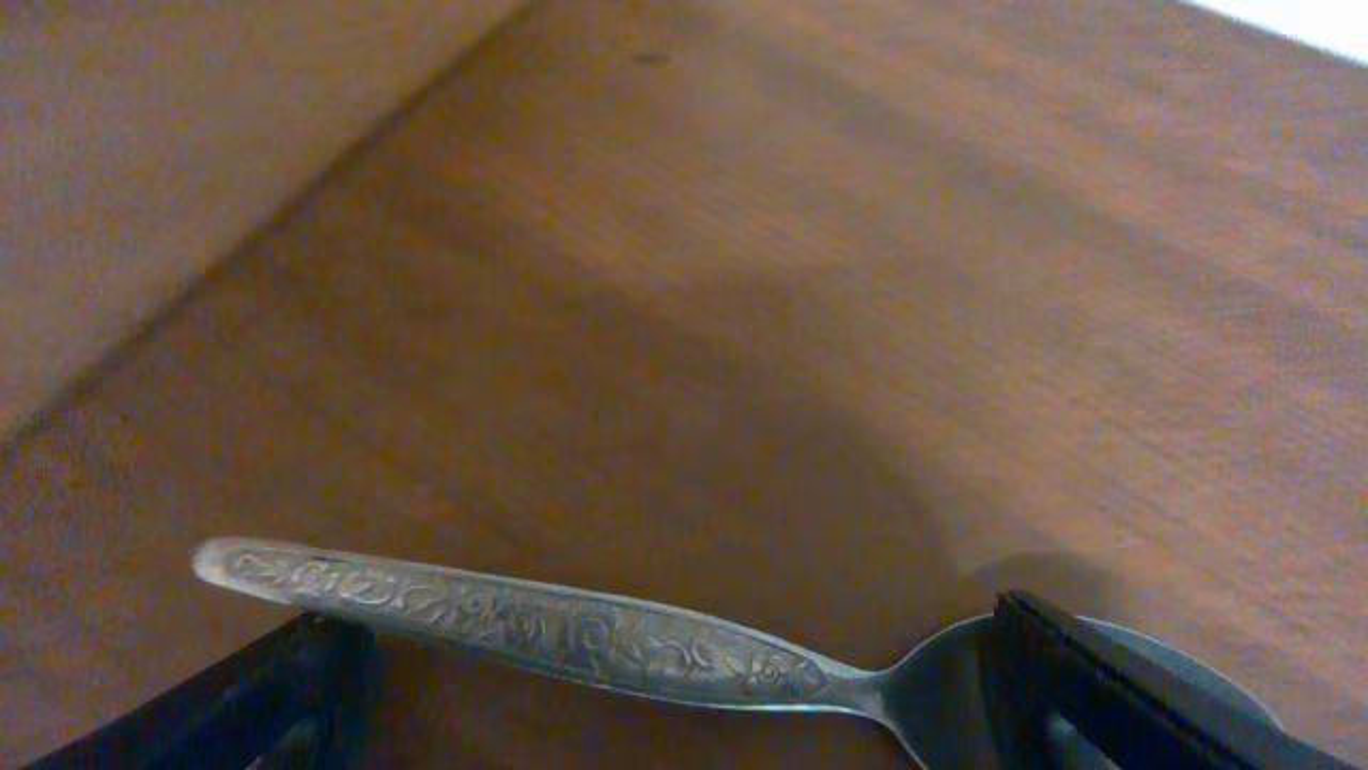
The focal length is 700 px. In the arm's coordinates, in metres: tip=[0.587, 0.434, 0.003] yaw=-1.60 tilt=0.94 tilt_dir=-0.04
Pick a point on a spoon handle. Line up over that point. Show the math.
Spoon handle: pixel (614, 642)
Where the gripper would land: (678, 637)
Error right in the image: about -0.009 m
Error up in the image: about -0.001 m
Image right, in the arm's axes = (cos(yaw), sin(yaw)) = (cos(-1.60), sin(-1.60)) = (-0.029, -1.000)
Image up, in the arm's axes = (-sin(yaw), cos(yaw)) = (1.000, -0.029)
Move = error right * image right + error up * image up = -0.009 * (-0.029, -1.000) + (-0.001) * (1.000, -0.029) = (-0.001, 0.009) m
New position = tip + move = (0.587, 0.434) + (-0.001, 0.009) = (0.586, 0.443) m
Length of the move = sqrt((-0.001)^2 + 0.009^2) = 0.009 m
Lined up to begin with (within 0.02 m)? 0.009 < 0.02, so yes
